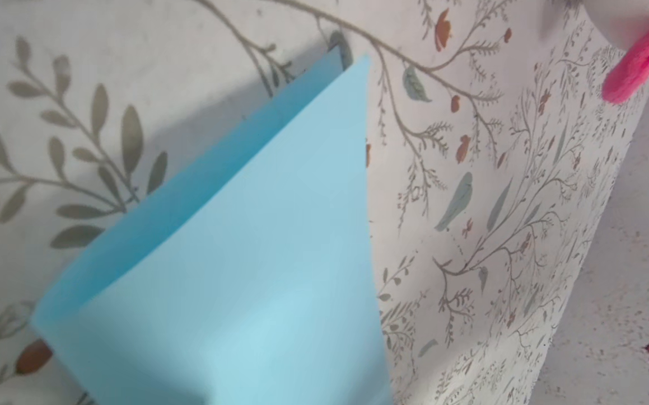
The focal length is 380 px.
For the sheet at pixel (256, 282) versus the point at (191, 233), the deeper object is the sheet at pixel (256, 282).
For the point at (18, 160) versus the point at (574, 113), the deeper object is the point at (574, 113).
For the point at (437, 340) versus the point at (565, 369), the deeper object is the point at (565, 369).
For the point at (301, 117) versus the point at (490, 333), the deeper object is the point at (490, 333).
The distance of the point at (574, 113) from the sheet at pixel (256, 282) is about 29.5cm.
